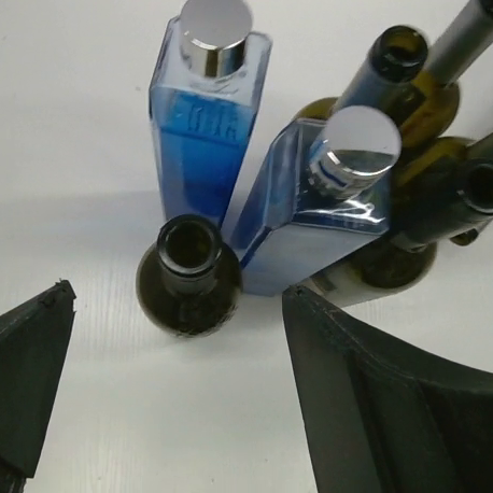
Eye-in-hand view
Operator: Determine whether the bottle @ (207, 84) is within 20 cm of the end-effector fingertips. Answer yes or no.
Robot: Yes.
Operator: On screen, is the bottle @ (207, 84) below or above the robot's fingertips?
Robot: Above.
